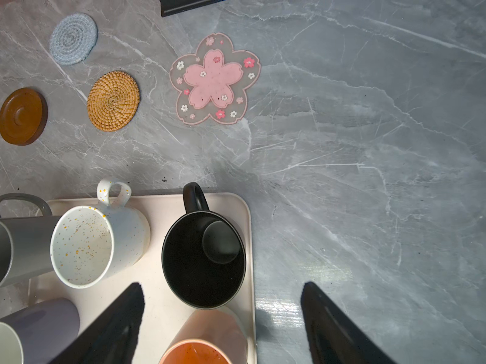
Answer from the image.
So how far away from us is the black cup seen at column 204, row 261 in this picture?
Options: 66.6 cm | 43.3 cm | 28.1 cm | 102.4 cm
28.1 cm
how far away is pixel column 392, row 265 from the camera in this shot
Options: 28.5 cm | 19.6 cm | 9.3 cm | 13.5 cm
28.5 cm
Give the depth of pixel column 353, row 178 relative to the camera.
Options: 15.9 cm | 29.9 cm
29.9 cm
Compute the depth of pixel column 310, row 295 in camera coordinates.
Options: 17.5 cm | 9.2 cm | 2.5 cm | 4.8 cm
9.2 cm
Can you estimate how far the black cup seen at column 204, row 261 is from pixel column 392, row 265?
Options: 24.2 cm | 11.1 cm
24.2 cm
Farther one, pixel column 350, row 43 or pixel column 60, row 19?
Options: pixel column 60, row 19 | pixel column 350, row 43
pixel column 60, row 19
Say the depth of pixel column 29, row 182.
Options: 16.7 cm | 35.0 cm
35.0 cm
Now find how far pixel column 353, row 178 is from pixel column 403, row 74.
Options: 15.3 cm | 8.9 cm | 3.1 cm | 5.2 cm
15.3 cm
